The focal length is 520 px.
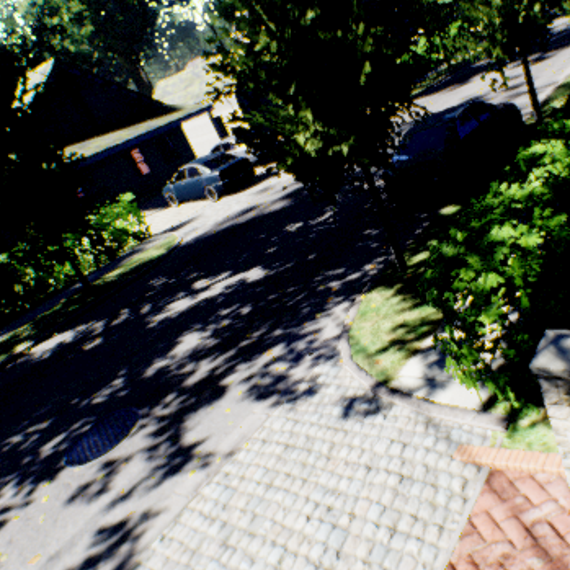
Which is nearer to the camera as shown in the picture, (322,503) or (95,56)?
(322,503)

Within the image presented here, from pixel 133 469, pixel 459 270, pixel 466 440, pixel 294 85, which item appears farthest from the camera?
pixel 133 469

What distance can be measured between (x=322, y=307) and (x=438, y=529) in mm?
5106

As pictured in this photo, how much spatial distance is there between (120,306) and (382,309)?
27.8 feet

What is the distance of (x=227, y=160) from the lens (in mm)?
21419

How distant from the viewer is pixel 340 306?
29.8ft

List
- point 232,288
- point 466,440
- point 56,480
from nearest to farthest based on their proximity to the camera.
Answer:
point 466,440 → point 56,480 → point 232,288

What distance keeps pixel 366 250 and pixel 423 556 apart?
706 cm

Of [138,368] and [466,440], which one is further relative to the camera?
[138,368]

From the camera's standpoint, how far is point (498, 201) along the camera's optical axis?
6019 mm

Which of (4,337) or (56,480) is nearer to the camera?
(56,480)

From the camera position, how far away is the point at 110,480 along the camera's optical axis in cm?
763

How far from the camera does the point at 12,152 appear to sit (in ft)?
44.8

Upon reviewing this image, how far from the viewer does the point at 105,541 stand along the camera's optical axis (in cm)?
660

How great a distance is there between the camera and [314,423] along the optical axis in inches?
260

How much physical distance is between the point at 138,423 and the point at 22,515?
171cm

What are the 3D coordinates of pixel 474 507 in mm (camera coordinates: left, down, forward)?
(-1723, 1979, 4595)

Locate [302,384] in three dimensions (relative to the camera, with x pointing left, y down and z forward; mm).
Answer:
(-324, 1369, 7513)

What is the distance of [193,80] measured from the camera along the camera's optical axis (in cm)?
3902

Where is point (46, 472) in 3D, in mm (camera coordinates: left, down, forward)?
(3318, 2673, 8577)

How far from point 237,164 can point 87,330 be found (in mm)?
9812

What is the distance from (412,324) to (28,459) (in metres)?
6.33

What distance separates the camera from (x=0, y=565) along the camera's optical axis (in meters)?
7.12
